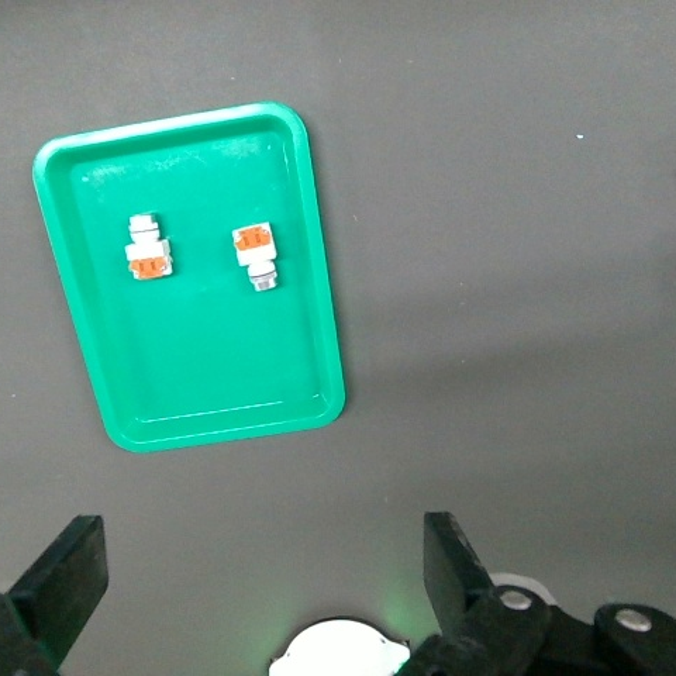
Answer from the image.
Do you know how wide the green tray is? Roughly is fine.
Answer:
26 centimetres
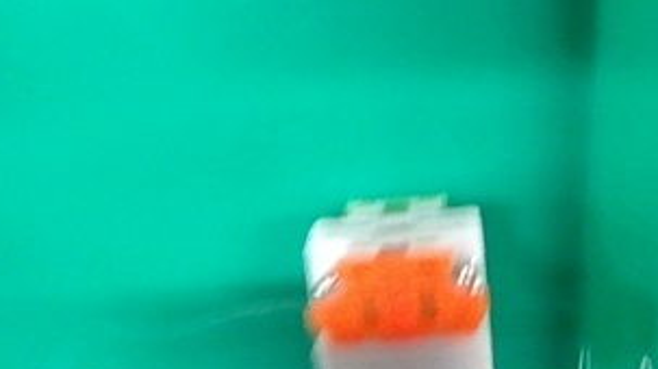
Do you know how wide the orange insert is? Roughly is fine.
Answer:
2 centimetres
